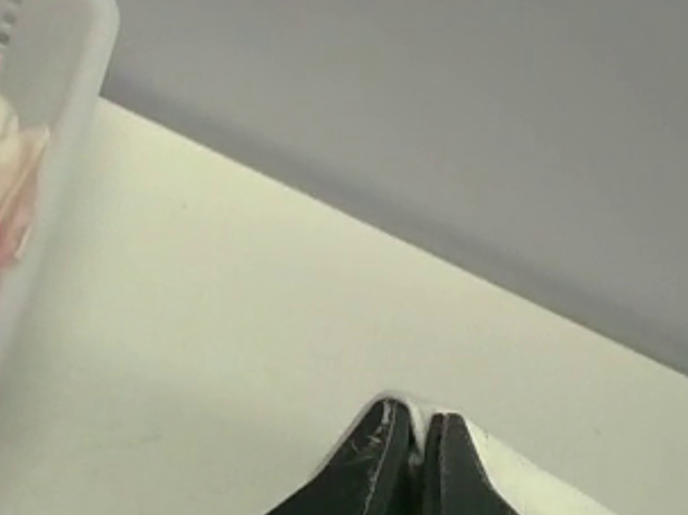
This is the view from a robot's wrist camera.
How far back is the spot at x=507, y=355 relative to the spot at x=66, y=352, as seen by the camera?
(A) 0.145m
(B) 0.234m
(A) 0.145m
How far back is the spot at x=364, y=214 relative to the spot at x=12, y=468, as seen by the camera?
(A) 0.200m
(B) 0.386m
(A) 0.200m
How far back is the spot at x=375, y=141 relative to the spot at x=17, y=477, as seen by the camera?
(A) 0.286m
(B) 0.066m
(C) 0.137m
(C) 0.137m
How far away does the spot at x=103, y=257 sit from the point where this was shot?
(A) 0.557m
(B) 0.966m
(A) 0.557m
